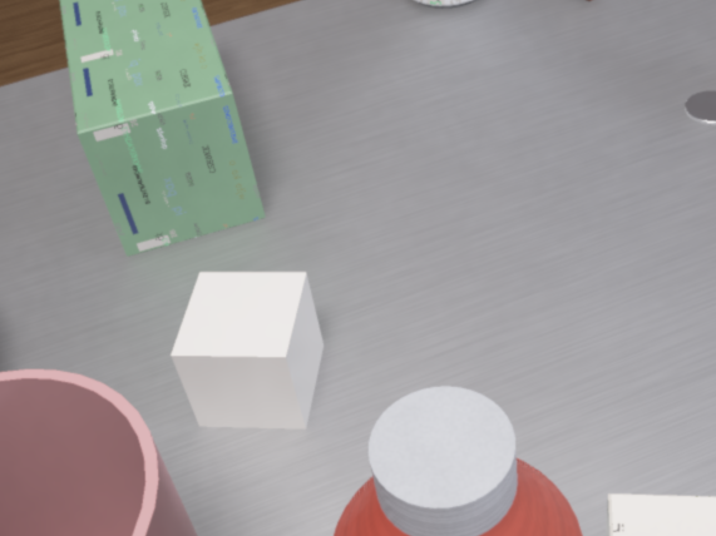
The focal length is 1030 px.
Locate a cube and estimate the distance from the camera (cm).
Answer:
(250, 350), 36.3 cm

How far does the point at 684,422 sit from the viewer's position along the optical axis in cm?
36.6

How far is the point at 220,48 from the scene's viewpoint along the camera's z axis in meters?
0.592

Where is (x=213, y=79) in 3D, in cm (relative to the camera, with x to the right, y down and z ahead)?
(-6.1, -8.0, 43.8)

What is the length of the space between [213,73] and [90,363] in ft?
0.435

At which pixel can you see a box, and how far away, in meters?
(157, 112), 0.426 meters

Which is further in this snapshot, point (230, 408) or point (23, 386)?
point (230, 408)

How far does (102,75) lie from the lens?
451 millimetres

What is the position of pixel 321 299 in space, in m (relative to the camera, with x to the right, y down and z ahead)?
(-0.015, 0.014, 0.435)

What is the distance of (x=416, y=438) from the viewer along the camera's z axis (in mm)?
210

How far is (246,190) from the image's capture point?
46.5 centimetres

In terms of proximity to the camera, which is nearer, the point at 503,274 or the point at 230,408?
the point at 230,408

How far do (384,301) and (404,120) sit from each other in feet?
0.414

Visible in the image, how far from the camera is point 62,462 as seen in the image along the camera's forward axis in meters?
0.300

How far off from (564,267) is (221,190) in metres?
0.155

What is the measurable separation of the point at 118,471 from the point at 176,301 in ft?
0.512

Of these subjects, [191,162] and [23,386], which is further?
[191,162]

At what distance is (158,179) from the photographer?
448mm

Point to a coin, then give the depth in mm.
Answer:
(712,108), 490 mm

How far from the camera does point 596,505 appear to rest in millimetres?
347
